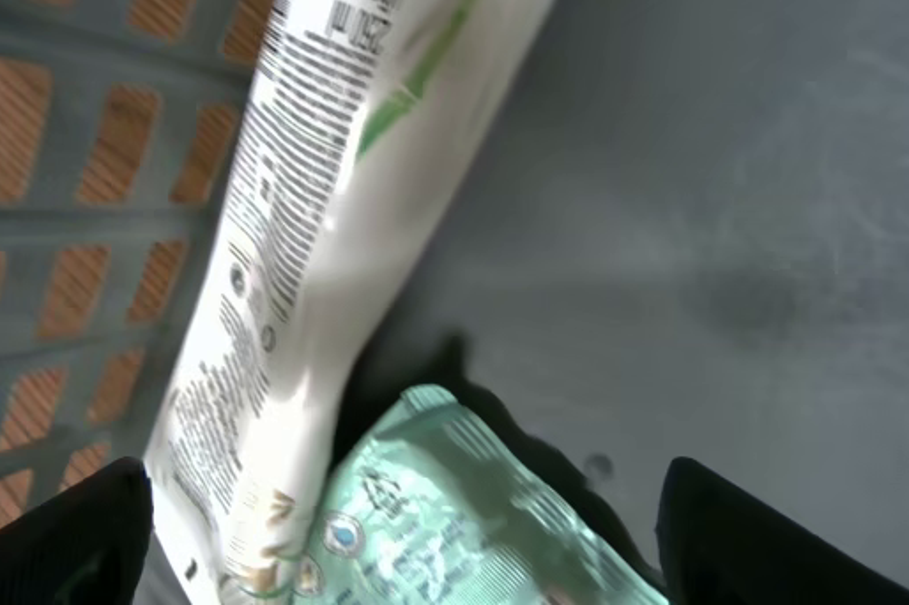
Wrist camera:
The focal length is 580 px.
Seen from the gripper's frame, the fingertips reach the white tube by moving 0.001 meters to the right, 0.067 meters up and 0.029 meters forward.
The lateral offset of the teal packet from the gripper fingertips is 0.012 meters to the right.
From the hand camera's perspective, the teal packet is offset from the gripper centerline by 0.038 meters down.
